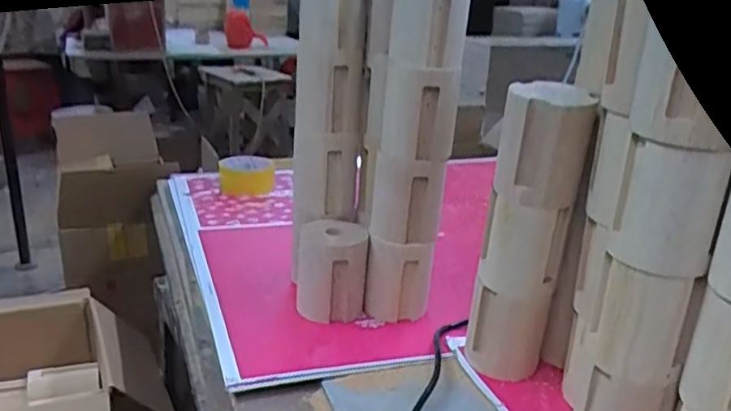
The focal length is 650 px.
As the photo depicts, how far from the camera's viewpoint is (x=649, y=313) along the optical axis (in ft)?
1.655

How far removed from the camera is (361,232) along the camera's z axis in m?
0.785

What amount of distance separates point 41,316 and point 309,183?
0.510 m

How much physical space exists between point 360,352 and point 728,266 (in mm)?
379

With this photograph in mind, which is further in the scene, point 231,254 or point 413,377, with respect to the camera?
point 231,254

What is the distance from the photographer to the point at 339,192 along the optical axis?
84.5 cm

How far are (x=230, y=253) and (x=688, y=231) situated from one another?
69.2 cm

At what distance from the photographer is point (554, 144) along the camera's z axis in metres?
0.593

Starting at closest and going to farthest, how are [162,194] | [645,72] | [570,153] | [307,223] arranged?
[645,72] → [570,153] → [307,223] → [162,194]

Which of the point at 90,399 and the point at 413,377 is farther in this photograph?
the point at 90,399

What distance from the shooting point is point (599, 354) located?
1.817 feet

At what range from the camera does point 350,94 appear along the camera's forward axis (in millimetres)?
835

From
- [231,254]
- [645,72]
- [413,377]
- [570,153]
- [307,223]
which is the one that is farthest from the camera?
[231,254]

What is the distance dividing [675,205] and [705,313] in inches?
3.41

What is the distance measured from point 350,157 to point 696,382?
19.75 inches

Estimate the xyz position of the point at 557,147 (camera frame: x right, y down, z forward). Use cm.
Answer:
(17.5, -5.3, 59.4)

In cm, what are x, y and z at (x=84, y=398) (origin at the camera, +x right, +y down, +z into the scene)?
(-34.8, 23.9, 80.7)

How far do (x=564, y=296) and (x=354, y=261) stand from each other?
235 millimetres

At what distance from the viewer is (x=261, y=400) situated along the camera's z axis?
2.100 ft

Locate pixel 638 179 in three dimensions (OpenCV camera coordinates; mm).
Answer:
(204, -20, 487)

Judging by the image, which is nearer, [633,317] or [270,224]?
[633,317]

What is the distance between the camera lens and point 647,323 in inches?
19.95

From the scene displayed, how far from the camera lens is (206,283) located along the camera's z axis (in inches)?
34.27
